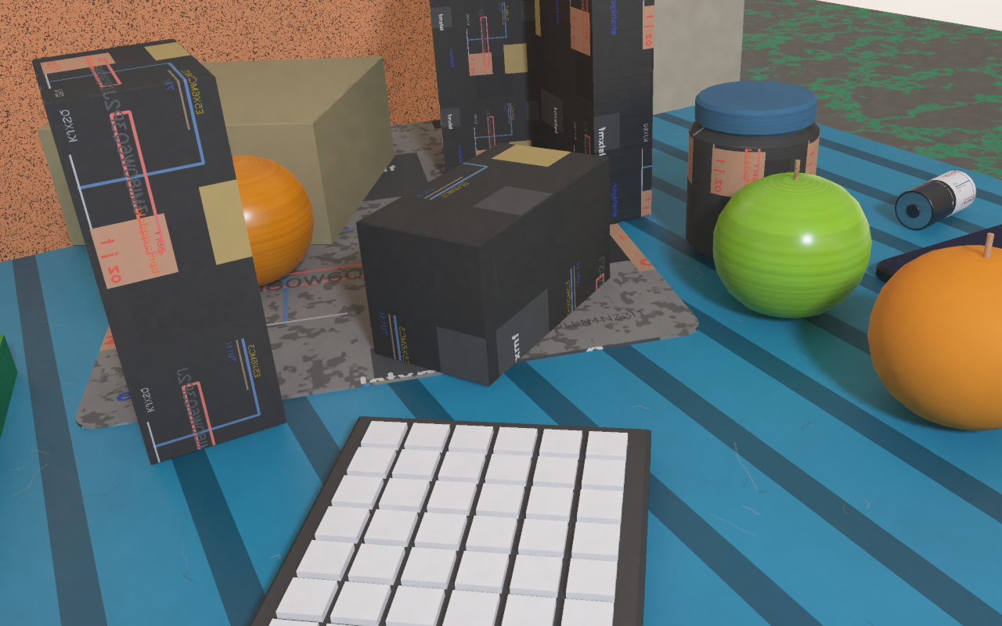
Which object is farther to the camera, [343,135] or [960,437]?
[343,135]

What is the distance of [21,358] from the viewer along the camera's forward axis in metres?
0.510

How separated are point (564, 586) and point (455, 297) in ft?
0.536

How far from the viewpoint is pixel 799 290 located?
46.0 cm

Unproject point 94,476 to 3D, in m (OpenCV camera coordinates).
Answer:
(-0.180, 0.073, 0.410)

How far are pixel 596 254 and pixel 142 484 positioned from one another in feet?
0.872

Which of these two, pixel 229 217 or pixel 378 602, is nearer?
pixel 378 602

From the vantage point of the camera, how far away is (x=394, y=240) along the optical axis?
443 mm

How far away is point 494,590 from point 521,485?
0.054 m

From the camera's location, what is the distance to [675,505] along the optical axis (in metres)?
0.369

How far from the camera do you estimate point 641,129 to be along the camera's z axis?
23.55 inches

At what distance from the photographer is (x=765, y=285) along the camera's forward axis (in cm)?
46.5

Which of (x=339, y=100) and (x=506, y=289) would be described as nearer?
(x=506, y=289)

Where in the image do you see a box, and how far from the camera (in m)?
[486,259], 0.424 m

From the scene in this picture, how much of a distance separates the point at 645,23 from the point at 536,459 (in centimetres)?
31.2

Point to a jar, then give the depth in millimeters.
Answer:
(744, 146), 516 millimeters

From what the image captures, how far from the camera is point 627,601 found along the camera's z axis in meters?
0.308

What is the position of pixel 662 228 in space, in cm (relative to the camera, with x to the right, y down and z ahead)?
(10.7, -5.6, 61.3)

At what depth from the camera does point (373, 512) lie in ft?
1.166
